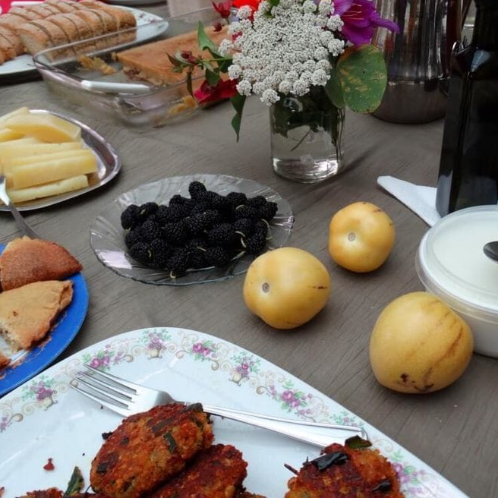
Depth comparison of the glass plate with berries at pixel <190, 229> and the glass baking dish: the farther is the glass baking dish.
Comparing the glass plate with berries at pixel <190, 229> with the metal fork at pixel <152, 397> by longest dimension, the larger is the metal fork.
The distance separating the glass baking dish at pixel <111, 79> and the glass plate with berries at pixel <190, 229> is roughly 0.378 meters.
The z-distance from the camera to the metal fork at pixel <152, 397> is 0.512 meters.
